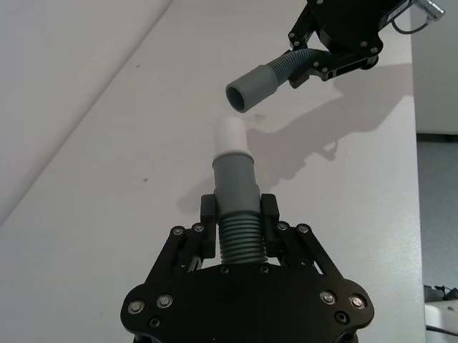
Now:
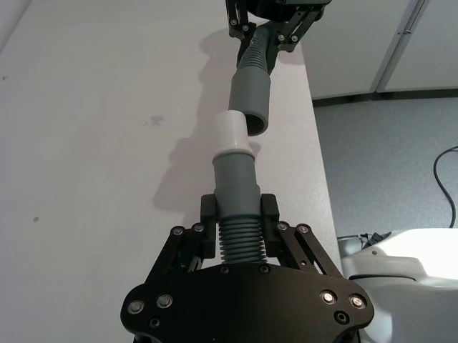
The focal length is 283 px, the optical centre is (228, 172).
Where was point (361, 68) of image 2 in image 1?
out of view
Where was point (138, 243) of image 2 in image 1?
hidden
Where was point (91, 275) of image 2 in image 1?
hidden
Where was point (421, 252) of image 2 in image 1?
out of view
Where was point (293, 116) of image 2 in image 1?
[400, 139]
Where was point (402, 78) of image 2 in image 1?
out of view
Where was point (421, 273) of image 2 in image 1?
out of view
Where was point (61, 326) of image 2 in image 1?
hidden
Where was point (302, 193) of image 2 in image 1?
[399, 213]
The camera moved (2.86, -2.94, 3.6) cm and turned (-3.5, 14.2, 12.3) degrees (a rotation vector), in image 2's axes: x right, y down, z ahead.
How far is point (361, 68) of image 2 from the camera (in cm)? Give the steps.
Match in image 1: out of view, so can't triangulate
Depth by eye: about 107.1 cm
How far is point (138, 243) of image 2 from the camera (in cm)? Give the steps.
Match in image 1: hidden, so can't triangulate
Depth by eye: about 28.4 cm
